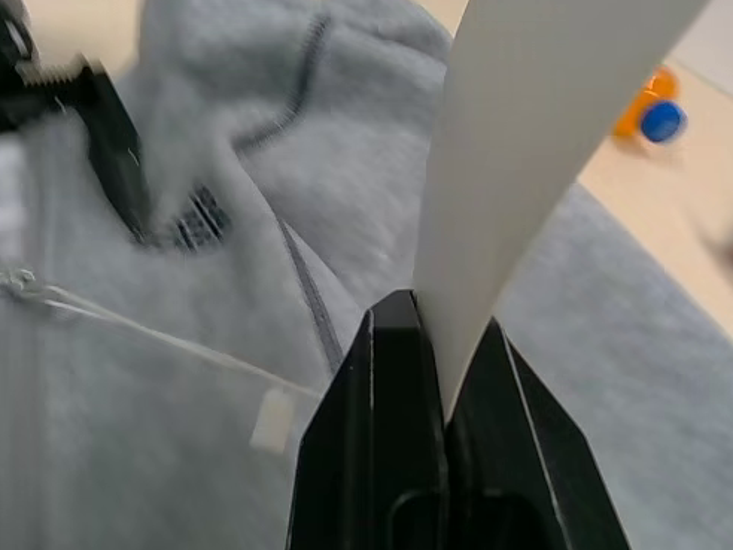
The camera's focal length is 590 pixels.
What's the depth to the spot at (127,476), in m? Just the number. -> 0.146
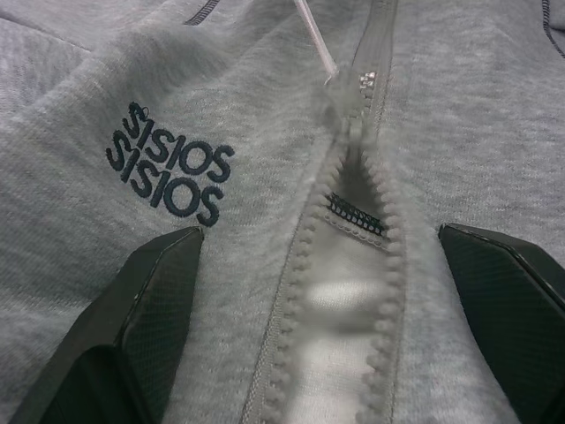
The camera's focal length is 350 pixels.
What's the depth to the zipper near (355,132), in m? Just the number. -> 0.108
